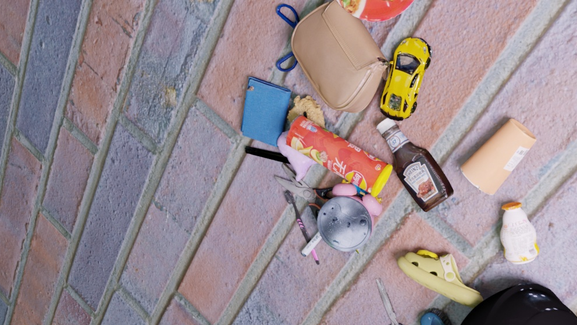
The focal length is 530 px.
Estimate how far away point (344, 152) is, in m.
1.026
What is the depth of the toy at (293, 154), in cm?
116.3
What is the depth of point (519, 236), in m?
0.940
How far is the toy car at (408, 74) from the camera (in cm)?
100.0
